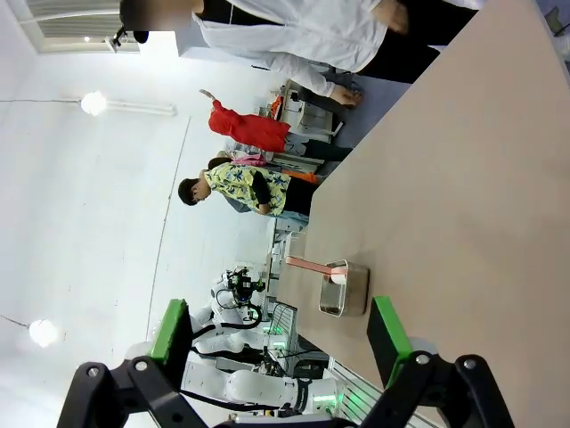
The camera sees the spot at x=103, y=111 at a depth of 179.1 inches.
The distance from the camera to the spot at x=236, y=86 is 185.7 inches.
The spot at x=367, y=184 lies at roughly 31.1 inches from the camera.
